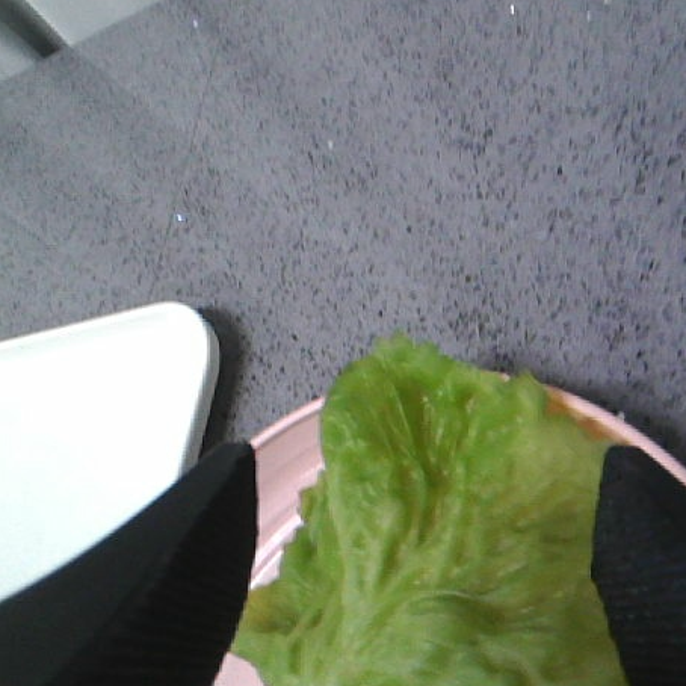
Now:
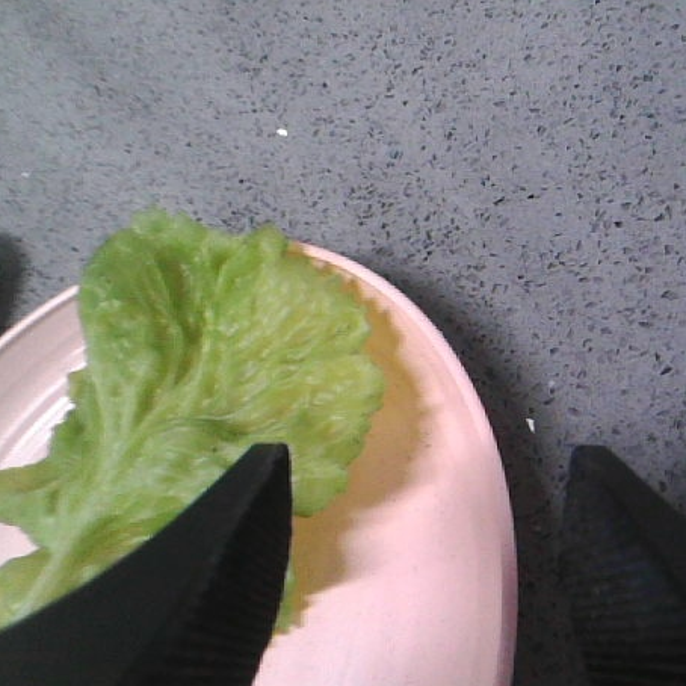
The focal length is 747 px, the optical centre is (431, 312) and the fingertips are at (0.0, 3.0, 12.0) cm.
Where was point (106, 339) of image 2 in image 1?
[350, 481]
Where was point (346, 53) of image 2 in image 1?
[585, 133]
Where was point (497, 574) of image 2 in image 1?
out of view
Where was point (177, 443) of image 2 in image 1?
[434, 633]
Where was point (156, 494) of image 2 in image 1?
out of view
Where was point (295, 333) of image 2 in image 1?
[558, 505]
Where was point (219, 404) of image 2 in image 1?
[471, 577]
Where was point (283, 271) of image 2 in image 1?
[545, 433]
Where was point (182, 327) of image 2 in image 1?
[424, 470]
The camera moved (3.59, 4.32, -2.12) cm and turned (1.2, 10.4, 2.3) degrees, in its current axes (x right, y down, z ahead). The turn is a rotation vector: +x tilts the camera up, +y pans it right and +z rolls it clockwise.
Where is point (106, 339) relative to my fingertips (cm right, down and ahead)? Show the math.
In image 1: (350, 481)
Lens distortion: small
With the camera's turn undone = (350, 481) rotated by (-1.2, -10.4, -2.3) degrees = (215, 510)
Shift in y = 510 - 339 = 171 px
Pixels from centre = 510 - 312 = 198 px
Depth = (focal length * move down - pixels from centre * move ahead) / shift = (747 * 4.32 - 198 * (-2.12)) / 171 = (3227.04 - (-419.76)) / 171 = 3646.8 / 171 = 21.3 cm
Right of the camera = (x - centre x) * depth / focal length = (106 - 431) * 21.3 / 747 = -9.3 cm
Down from the camera = (y - centre y) * depth / focal length = (339 - 312) * 21.3 / 747 = 0.8 cm
Offset = (right, down, depth) - fingertips = (-9.3, 0.8, 21.3) - (0.0, 3.0, 12.0) = (-9.3, -2.2, 9.3) cm
Between the fingers? no
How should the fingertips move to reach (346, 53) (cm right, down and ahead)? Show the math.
In image 1: (585, 133)
Lens distortion: small
With the camera's turn undone = (585, 133) rotated by (-1.2, -10.4, -2.3) degrees = (440, 150)
Shift in y = 150 - 53 = 97 px
Pixels from centre = 150 - 312 = -162 px
Depth = (focal length * move down - pixels from centre * move ahead) / shift = (747 * 4.32 - (-162) * (-2.12)) / 97 = (3227.04 - 343.44) / 97 = 2883.6 / 97 = 29.7 cm
Right of the camera = (x - centre x) * depth / focal length = (346 - 431) * 29.7 / 747 = -3.4 cm
Down from the camera = (y - centre y) * depth / focal length = (53 - 312) * 29.7 / 747 = -10.3 cm
Offset = (right, down, depth) - fingertips = (-3.4, -10.3, 29.7) - (0.0, 3.0, 12.0) = (-3.4, -13.3, 17.7) cm
Between the fingers? no
